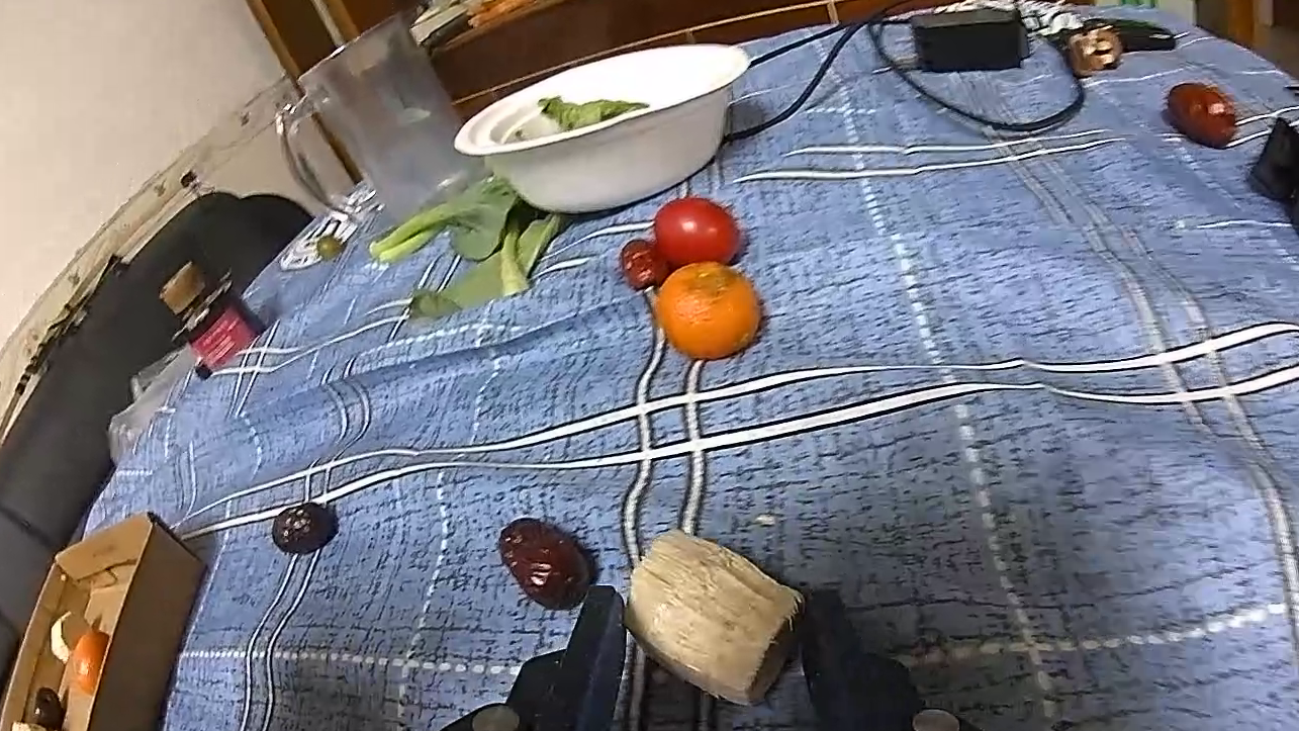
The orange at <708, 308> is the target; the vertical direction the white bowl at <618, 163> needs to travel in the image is down.
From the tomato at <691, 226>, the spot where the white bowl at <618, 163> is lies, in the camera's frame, 3.4 centimetres to the left, 4.5 centimetres up and 3.7 centimetres forward.
